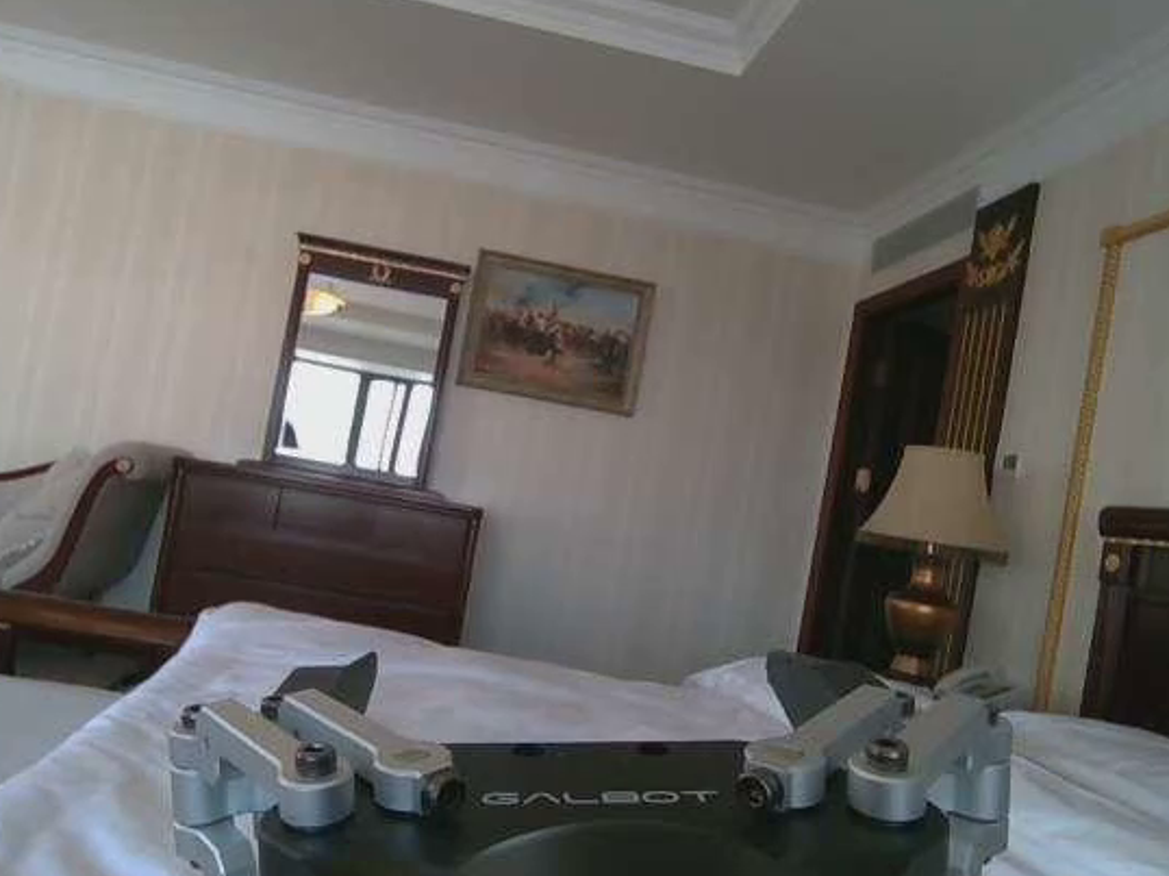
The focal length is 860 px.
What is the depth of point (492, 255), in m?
3.72
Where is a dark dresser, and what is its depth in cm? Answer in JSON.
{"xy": [366, 553], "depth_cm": 320.1}
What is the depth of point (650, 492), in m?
3.81
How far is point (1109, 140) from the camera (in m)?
2.48
